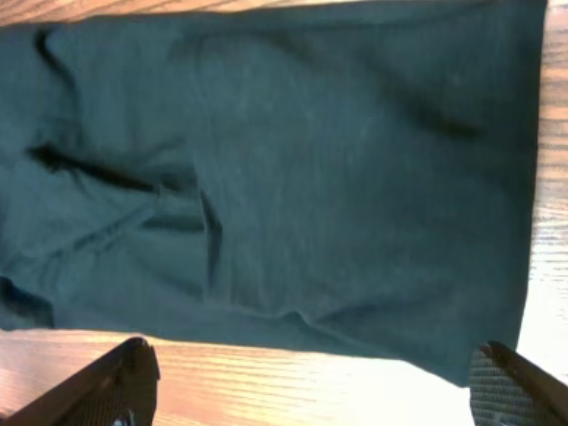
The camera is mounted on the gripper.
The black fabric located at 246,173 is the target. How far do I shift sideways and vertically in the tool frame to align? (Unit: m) You'd move 0.04 m to the left and 0.03 m down.
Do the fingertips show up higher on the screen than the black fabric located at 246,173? No.
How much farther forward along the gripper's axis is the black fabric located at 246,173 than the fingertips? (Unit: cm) About 17 cm.
